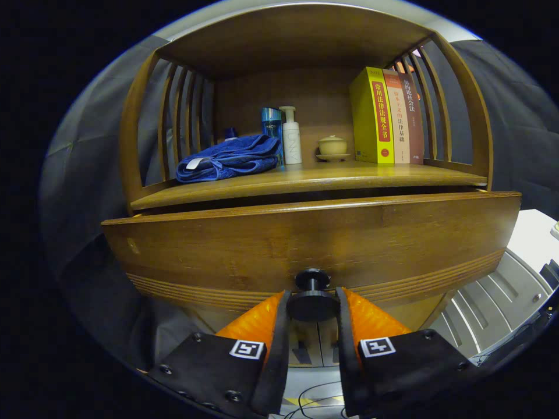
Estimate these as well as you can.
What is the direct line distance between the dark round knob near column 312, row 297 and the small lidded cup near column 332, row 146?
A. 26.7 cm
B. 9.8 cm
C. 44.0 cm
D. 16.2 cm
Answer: C. 44.0 cm
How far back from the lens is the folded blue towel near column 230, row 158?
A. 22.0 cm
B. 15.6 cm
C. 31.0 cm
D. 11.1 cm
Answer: C. 31.0 cm
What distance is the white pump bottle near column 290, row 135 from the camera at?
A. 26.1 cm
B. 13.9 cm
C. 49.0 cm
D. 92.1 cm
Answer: C. 49.0 cm
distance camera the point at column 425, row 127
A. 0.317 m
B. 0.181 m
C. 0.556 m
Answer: A. 0.317 m
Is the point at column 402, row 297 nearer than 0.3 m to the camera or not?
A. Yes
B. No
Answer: A. Yes
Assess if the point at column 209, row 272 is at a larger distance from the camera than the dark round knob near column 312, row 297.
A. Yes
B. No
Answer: A. Yes
